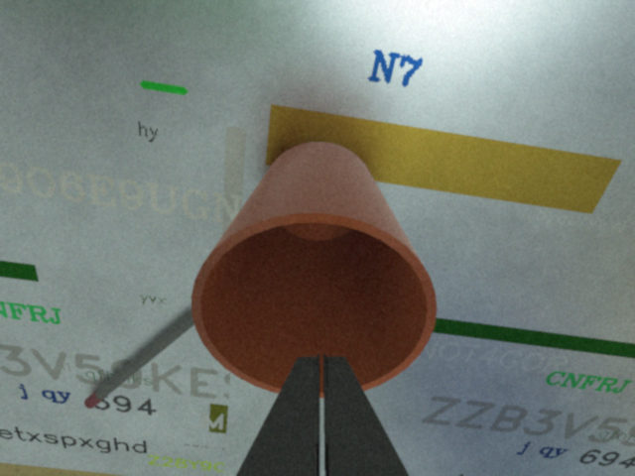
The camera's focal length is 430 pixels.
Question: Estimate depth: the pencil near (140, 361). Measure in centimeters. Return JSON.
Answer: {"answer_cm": 26.8}

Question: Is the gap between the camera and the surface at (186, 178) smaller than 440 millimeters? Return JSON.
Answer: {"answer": true}

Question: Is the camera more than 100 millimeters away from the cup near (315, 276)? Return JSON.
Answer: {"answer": true}

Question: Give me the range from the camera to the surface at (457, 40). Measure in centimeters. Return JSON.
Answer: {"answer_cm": 17.4}

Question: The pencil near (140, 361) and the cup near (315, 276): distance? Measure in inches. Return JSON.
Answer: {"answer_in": 5.5}

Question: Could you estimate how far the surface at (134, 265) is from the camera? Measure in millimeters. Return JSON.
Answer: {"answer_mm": 238}

